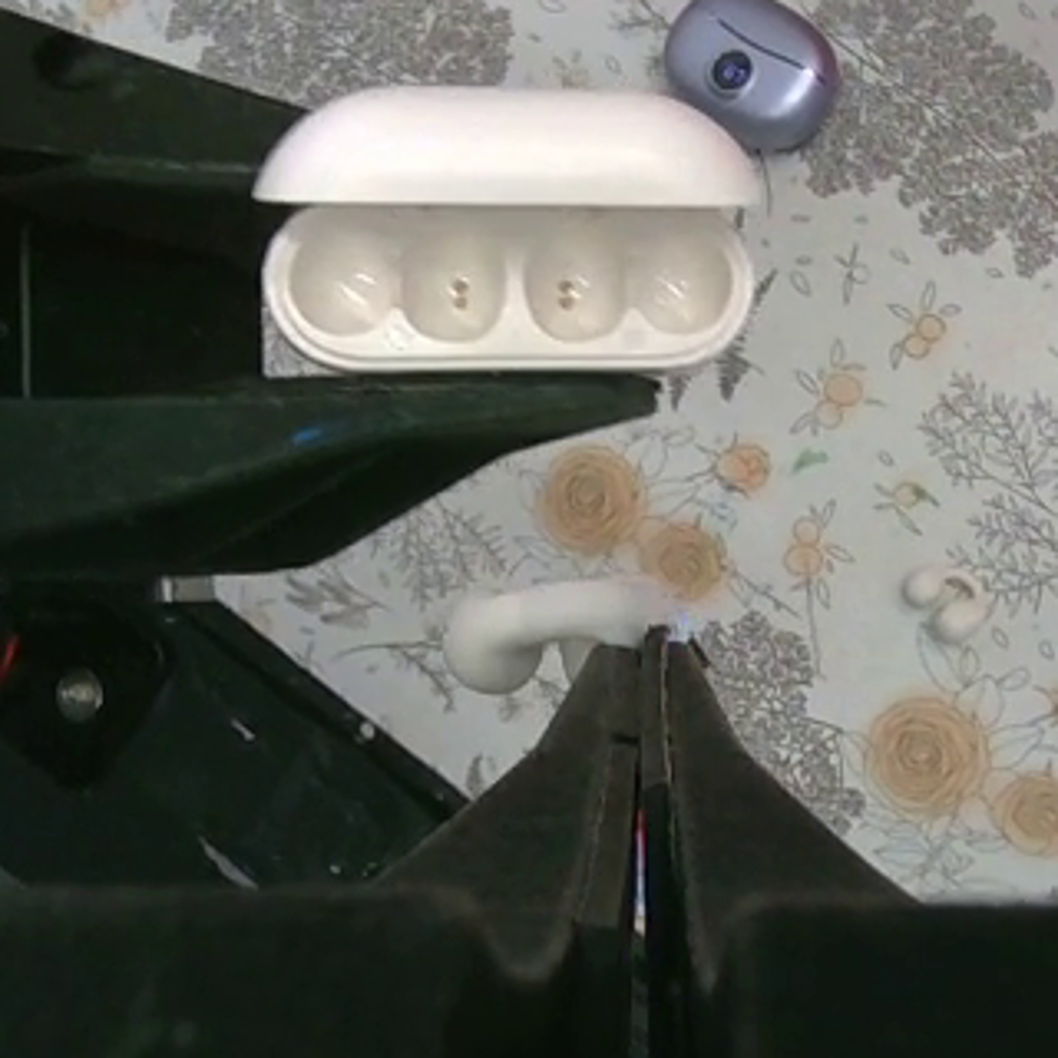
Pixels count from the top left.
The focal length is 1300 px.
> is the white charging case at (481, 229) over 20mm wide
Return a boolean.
true
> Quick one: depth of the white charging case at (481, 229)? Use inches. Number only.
7
